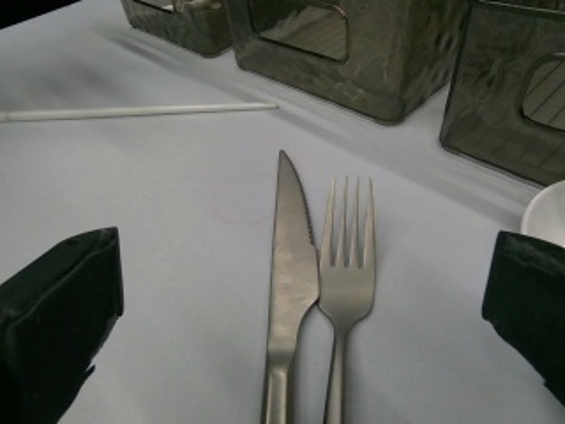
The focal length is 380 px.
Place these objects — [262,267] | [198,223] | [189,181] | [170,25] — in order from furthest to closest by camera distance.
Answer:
[170,25]
[189,181]
[198,223]
[262,267]

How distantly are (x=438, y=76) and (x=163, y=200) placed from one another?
178mm

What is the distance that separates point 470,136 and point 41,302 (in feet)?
0.65

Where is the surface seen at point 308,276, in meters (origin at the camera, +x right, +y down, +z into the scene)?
(0.011, 0.027, 0.164)

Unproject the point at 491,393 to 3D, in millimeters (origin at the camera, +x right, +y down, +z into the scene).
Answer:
(69, 60, 129)

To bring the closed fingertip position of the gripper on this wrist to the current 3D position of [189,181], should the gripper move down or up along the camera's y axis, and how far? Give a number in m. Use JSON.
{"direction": "up", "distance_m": 0.026}

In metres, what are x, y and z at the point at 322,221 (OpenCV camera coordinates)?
(0.019, 0.005, 0.186)

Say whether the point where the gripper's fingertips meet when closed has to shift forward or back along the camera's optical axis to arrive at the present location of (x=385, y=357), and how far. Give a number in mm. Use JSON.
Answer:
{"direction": "forward", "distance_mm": 27}

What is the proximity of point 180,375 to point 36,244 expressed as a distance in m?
0.12

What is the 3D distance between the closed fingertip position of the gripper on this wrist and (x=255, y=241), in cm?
7.2

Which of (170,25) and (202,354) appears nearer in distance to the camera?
(202,354)

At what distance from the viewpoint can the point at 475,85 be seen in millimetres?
180

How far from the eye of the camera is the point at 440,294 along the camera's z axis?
15.4cm

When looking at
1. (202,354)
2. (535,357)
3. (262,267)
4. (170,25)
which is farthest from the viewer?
(170,25)

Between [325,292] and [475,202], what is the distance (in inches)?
3.36

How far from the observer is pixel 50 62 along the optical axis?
35.9cm

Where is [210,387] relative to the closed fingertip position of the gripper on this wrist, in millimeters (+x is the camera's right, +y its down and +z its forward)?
(-29, 56, 26)

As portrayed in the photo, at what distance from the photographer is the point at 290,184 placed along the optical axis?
0.20 metres

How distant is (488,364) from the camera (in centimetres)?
13.5

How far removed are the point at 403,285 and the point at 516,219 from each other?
6.2cm

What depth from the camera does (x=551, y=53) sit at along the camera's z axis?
0.498 feet

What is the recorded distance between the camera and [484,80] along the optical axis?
0.575 feet

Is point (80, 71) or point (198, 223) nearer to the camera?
point (198, 223)

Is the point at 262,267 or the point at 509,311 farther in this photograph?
the point at 262,267

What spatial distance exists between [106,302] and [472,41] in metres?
0.18

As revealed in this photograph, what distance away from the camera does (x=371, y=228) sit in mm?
178

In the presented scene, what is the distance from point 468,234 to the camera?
0.565 ft
